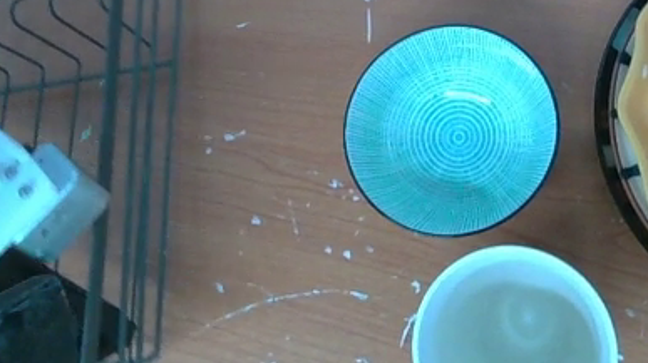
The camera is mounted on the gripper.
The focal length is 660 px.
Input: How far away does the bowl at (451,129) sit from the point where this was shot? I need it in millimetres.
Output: ~384 millimetres
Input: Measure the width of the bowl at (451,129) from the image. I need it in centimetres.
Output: ~11.1 centimetres
